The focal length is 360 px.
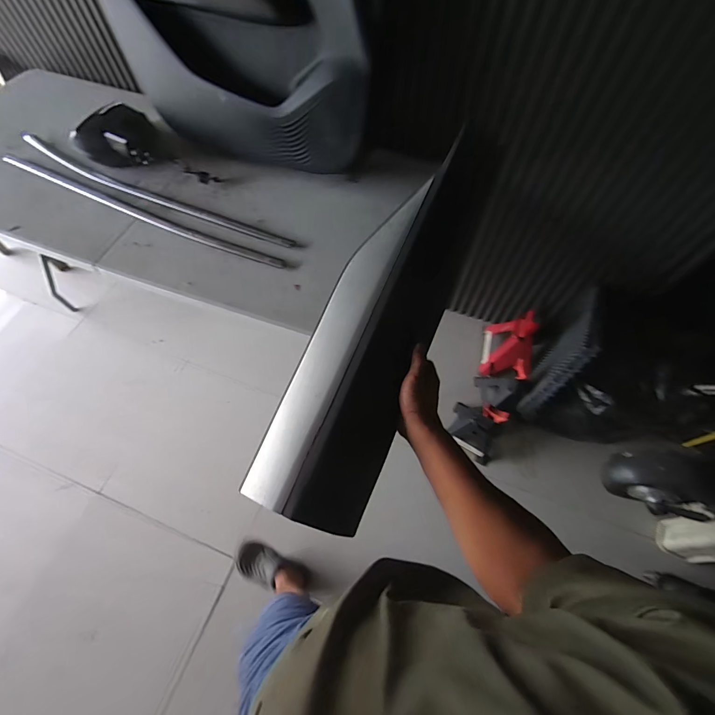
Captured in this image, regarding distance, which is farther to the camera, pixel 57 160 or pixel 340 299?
pixel 57 160

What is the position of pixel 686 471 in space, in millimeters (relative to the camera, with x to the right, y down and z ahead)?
(1013, 351, 1094)

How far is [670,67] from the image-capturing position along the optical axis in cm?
39.0

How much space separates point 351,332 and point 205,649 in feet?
4.233

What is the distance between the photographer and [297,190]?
3.618ft

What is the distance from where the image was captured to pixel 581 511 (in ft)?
4.406

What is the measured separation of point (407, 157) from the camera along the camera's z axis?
104.0 cm

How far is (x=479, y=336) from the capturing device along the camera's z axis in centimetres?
163.3

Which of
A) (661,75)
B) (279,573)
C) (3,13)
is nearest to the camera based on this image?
(661,75)

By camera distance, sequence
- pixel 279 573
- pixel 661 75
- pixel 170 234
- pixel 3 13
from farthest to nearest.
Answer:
pixel 3 13, pixel 279 573, pixel 170 234, pixel 661 75

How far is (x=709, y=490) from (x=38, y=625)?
226.2cm

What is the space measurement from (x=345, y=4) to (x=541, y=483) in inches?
62.95

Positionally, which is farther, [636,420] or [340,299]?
[636,420]

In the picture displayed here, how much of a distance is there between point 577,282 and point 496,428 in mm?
635

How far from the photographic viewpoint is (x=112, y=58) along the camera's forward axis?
1407 mm

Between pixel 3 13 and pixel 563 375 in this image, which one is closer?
pixel 563 375

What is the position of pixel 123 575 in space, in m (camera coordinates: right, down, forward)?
(-0.967, 0.901, 1.468)

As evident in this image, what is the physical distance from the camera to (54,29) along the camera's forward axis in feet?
4.408

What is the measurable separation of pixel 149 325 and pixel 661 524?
2.235 m

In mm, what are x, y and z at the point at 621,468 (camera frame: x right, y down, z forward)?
(802, 338, 1079)

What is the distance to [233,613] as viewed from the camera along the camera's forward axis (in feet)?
3.971

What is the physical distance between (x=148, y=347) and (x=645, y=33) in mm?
1953

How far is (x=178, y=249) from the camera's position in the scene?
3.231 ft
